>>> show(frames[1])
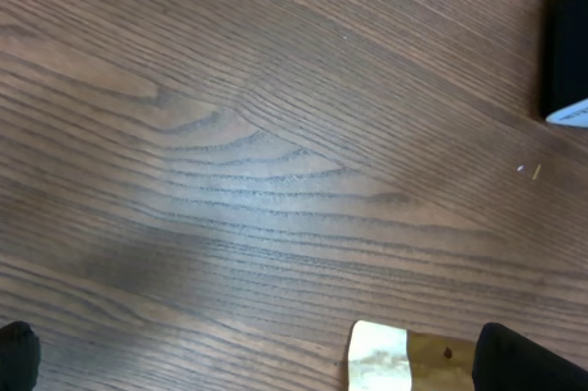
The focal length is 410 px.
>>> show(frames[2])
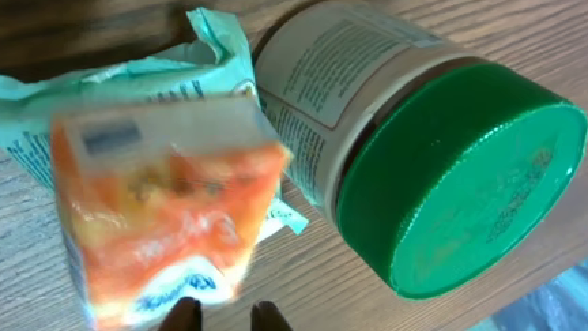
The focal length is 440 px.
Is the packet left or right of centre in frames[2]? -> Left.
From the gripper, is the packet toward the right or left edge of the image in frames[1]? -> Right.
